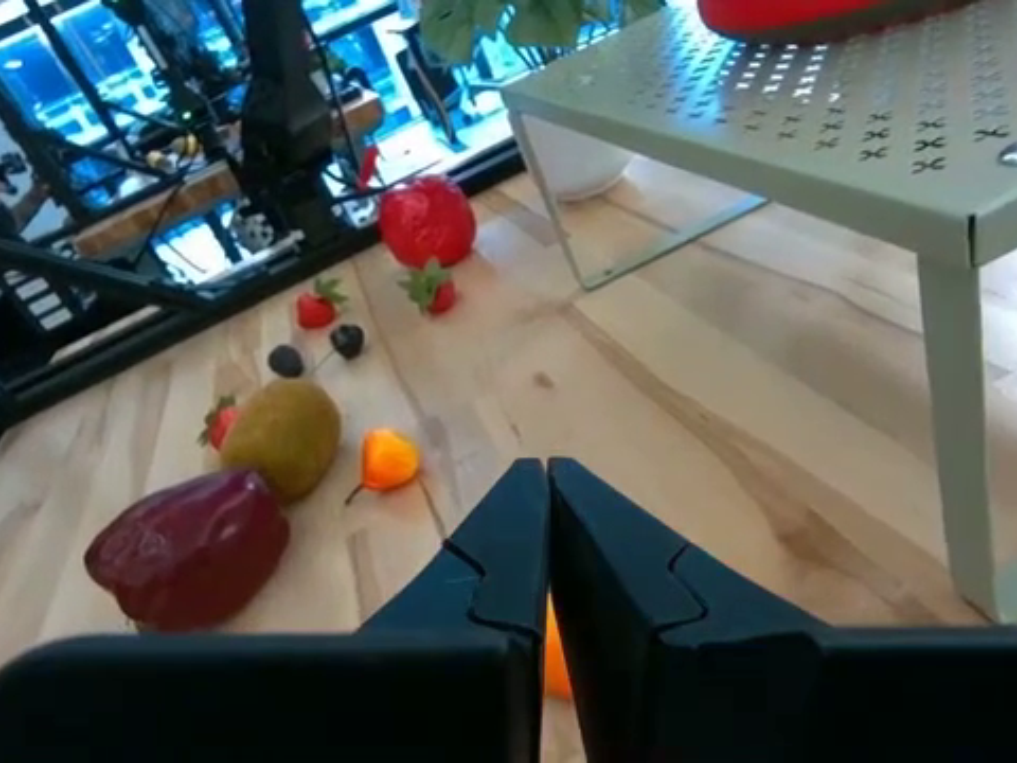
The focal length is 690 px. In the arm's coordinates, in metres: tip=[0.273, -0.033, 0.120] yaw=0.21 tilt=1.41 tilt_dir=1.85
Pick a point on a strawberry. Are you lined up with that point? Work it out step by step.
Strawberry: at (426, 285)
Where the gripper would land if lowered vertically: below the image
Gap right in the image ≈ -0.105 m
Gap up in the image ≈ 0.376 m
Image right, in the arm's axes = (cos(yaw), sin(yaw)) = (cos(0.21), sin(0.21)) = (0.978, 0.208)
Image up, in the arm's axes = (-sin(yaw), cos(yaw)) = (-0.208, 0.978)
Move = gap right · image right + gap up · image up = -0.105 · (0.978, 0.208) + 0.376 · (-0.208, 0.978) = (-0.181, 0.346) m
New position = tip + move = (0.273, -0.033) + (-0.181, 0.346) = (0.092, 0.313) m
Length of the move = √((-0.181)² + 0.346²) = 0.390 m
Lined up (within 0.02 m)? 0.390 ≥ 0.02, so no
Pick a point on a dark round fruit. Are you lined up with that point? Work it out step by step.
Dark round fruit: at (287, 359)
Where the gripper would land if lowered vertically: below the image
Gap right in the image ≈ -0.222 m
Gap up in the image ≈ 0.362 m
Image right, in the arm's axes = (cos(yaw), sin(yaw)) = (cos(0.21), sin(0.21)) = (0.978, 0.208)
Image up, in the arm's axes = (-sin(yaw), cos(yaw)) = (-0.208, 0.978)
Move = gap right · image right + gap up · image up = -0.222 · (0.978, 0.208) + 0.362 · (-0.208, 0.978) = (-0.292, 0.308) m
New position = tip + move = (0.273, -0.033) + (-0.292, 0.308) = (-0.019, 0.275) m
Length of the move = √((-0.292)² + 0.308²) = 0.424 m
Lined up (within 0.02 m)? 0.424 ≥ 0.02, so no
